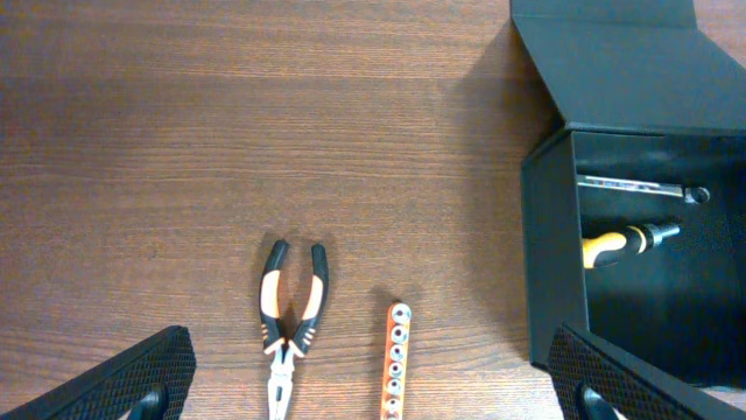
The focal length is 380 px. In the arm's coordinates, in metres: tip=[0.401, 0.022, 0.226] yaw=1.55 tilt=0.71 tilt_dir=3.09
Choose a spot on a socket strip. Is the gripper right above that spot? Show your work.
Socket strip: pixel (400, 313)
Where the gripper would land: (364, 318)
Offset right in the picture ~ 0.029 m
Offset up in the picture ~ 0.005 m
Picture right, in the arm's axes = (cos(yaw), sin(yaw)) = (cos(1.55), sin(1.55)) = (0.021, 1.000)
Picture up, in the arm's axes = (-sin(yaw), cos(yaw)) = (-1.000, 0.021)
Move = offset right * picture right + offset up * picture up = 0.029 * (0.021, 1.000) + 0.005 * (-1.000, 0.021) = (-0.004, 0.029) m
Target = tip + move = (0.401, 0.022) + (-0.004, 0.029) = (0.397, 0.051) m
Length of the move = sqrt((-0.004)**2 + 0.029**2) = 0.029 m
Lined up (within 0.02 m)? 0.029 >= 0.02, so no
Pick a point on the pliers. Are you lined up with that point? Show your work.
Pliers: pixel (288, 348)
Where the gripper would land: (364, 318)
Offset right in the picture ~ -0.061 m
Offset up in the picture ~ -0.023 m
Picture right, in the arm's axes = (cos(yaw), sin(yaw)) = (cos(1.55), sin(1.55)) = (0.021, 1.000)
Picture up, in the arm's axes = (-sin(yaw), cos(yaw)) = (-1.000, 0.021)
Move = offset right * picture right + offset up * picture up = -0.061 * (0.021, 1.000) + (-0.023) * (-1.000, 0.021) = (0.022, -0.061) m
Target = tip + move = (0.401, 0.022) + (0.022, -0.061) = (0.423, -0.039) m
Length of the move = sqrt(0.022**2 + (-0.061)**2) = 0.065 m
Lined up (within 0.02 m)? 0.065 >= 0.02, so no
